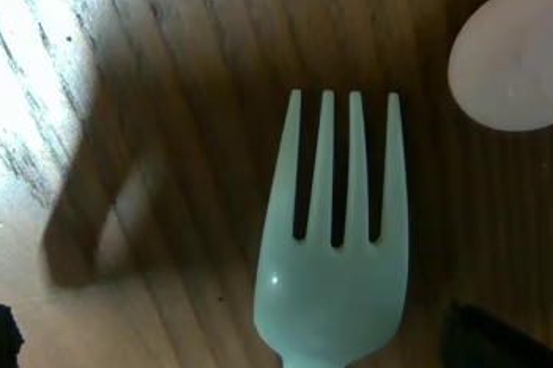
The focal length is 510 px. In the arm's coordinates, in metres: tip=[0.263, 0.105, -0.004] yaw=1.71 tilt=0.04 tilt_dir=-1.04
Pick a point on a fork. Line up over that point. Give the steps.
Fork: at (330, 293)
Where the gripper would land: (220, 301)
Gap right in the picture ≈ 0.019 m
Gap up in the picture ≈ 0.014 m
Picture right, in the arm's axes = (cos(yaw), sin(yaw)) = (cos(1.71), sin(1.71)) = (-0.139, 0.990)
Picture up, in the arm's axes = (-sin(yaw), cos(yaw)) = (-0.990, -0.139)
Move = gap right × picture right + gap up × picture up = 0.019 × (-0.139, 0.990) + 0.014 × (-0.990, -0.139) = (-0.017, 0.017) m
New position = tip + move = (0.263, 0.105) + (-0.017, 0.017) = (0.246, 0.122) m
Length of the move = √((-0.017)² + 0.017²) = 0.024 m
Lined up before the move (within 0.02 m)? 0.024 ≥ 0.02, so no
